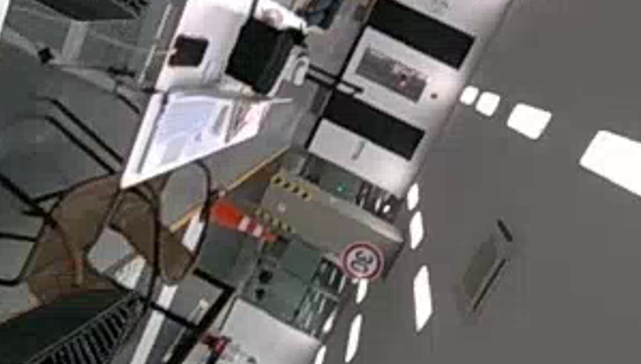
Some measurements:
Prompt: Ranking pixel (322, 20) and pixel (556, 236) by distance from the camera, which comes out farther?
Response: pixel (322, 20)

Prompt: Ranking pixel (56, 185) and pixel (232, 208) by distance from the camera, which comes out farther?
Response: pixel (232, 208)

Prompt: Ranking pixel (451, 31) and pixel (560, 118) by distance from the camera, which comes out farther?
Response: pixel (451, 31)

